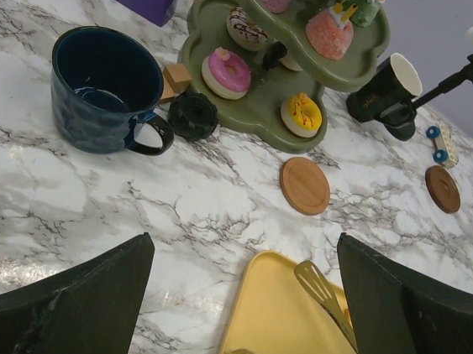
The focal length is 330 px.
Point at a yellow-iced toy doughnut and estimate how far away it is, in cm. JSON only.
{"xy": [300, 115], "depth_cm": 48.1}
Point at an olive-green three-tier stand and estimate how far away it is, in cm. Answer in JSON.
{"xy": [256, 123], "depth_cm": 45.6}
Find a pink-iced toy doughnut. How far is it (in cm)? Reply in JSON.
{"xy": [225, 71], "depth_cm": 42.8}
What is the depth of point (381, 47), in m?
0.433
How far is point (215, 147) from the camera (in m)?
0.422
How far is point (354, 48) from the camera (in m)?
0.416
